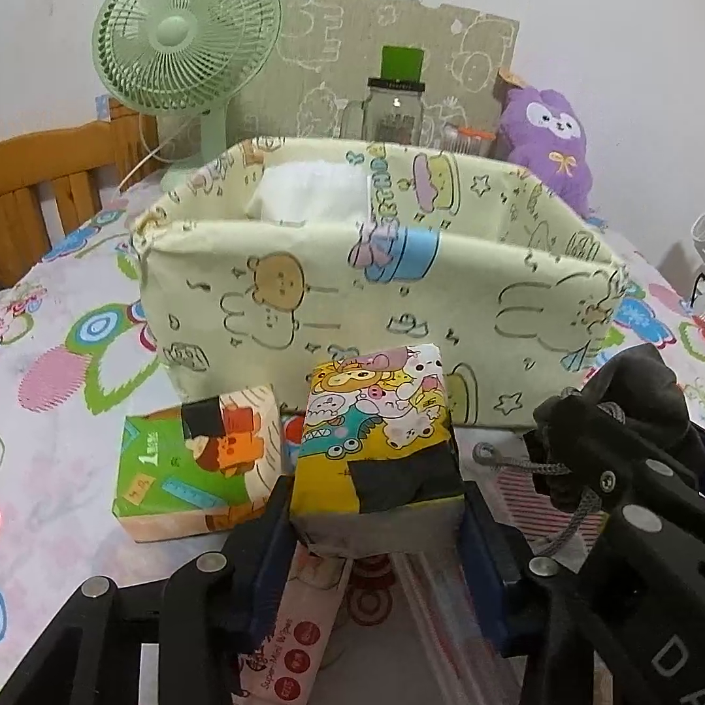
Question: What would the coordinates of the cartoon tissue pack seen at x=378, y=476 be in the camera's reference frame (x right, y down, z forward), in millimeters?
Answer: (1, 25, 108)

Question: Where in 3D space is the purple plush, relative to the camera? Use the camera axes x right, y down, z forward and give the answer in millimeters.
Answer: (230, -341, 440)

